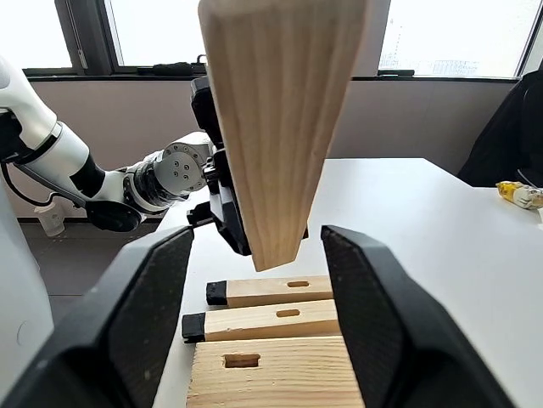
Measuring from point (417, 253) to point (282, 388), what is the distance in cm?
33.2

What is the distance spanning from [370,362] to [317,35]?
0.09 m

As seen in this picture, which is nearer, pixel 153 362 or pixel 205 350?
pixel 153 362

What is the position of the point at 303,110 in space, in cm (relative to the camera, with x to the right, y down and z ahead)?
(1.2, -3.5, 8.3)

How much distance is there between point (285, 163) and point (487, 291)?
0.43 meters

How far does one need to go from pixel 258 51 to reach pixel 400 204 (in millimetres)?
607

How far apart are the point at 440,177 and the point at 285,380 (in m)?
0.72

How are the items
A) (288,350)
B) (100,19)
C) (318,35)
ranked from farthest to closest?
(100,19), (288,350), (318,35)

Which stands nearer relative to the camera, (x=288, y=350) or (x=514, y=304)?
(x=288, y=350)

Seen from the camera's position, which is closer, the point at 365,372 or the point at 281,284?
the point at 365,372

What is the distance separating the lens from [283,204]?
4.85 inches

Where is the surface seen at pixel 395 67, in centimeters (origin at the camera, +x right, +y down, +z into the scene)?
(68.0, -79.2, 135.6)

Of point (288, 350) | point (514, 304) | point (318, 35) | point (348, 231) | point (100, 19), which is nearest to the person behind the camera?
point (318, 35)

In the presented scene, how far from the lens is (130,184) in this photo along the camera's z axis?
35.3 cm

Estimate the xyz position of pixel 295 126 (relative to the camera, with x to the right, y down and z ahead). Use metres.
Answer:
(0.010, -0.031, 0.087)

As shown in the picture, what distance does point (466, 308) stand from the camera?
34.9 cm

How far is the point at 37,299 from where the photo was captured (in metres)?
0.25

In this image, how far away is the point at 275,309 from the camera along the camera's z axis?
0.32 metres

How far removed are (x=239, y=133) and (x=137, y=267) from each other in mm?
51

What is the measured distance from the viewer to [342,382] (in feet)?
0.81

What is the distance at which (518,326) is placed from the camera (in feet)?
1.06

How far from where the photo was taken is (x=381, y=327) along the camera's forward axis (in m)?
0.06

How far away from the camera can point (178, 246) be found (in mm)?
90
